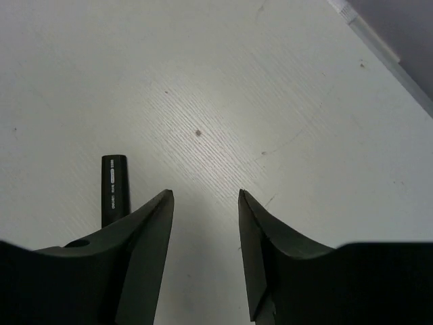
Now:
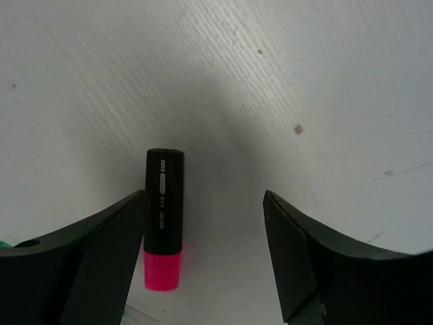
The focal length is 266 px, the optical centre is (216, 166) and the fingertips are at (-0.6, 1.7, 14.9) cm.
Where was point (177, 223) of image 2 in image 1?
[124, 204]
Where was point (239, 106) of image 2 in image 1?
[158, 124]
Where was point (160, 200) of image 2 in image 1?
[111, 187]
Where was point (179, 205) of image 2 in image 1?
[125, 190]
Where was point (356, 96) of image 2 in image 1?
[229, 109]
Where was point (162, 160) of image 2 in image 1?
[111, 159]
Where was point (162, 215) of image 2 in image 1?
[113, 198]
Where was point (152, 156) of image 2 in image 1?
[105, 159]
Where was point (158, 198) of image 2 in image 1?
[109, 186]
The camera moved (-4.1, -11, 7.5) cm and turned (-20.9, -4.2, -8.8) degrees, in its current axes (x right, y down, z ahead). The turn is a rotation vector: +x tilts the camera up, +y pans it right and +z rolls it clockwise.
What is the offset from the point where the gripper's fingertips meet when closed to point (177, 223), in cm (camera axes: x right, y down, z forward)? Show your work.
Same point in image 1: (124, 204)
Lens distortion: small
Without the rotation = (124, 204) rotated by (20.9, 4.2, 8.8) degrees = (146, 93)
Disparity in y = 93 − 223 = -130 px
Pixels from centre = 93 − 166 = -73 px
Depth = (focal length × move down − pixels from centre × move ahead) / disparity = (266 × (-11) − (-73) × 7.5) / (-130) = (-2926 − (-547.5)) / (-130) = -2378.5 / (-130) = 18.3 cm
Right of the camera = (x − centre x) × depth / focal length = (177 − 216) × 18.3 / 266 = -2.7 cm
Down from the camera = (y − centre y) × depth / focal length = (223 − 166) × 18.3 / 266 = 3.9 cm
Offset = (right, down, depth) − fingertips = (-2.7, 3.9, 18.3) − (-0.6, 1.7, 14.9) = (-2.1, 2.2, 3.4) cm
If I closed now, would that point be between the fingertips? no
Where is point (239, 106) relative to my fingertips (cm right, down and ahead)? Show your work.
Same point in image 1: (158, 124)
Lens distortion: small
Without the rotation = (158, 124) rotated by (20.9, 4.2, 8.8) degrees = (188, 6)
Disparity in y = 6 − 106 = -100 px
Pixels from centre = 6 − 166 = -160 px
Depth = (focal length × move down − pixels from centre × move ahead) / disparity = (266 × (-11) − (-160) × 7.5) / (-100) = (-2926 − (-1200)) / (-100) = -1726 / (-100) = 17.3 cm
Right of the camera = (x − centre x) × depth / focal length = (239 − 216) × 17.3 / 266 = 1.5 cm
Down from the camera = (y − centre y) × depth / focal length = (106 − 166) × 17.3 / 266 = -3.9 cm
Offset = (right, down, depth) − fingertips = (1.5, -3.9, 17.3) − (-0.6, 1.7, 14.9) = (2.1, -5.6, 2.4) cm
If I closed now, would that point be between the fingertips? no
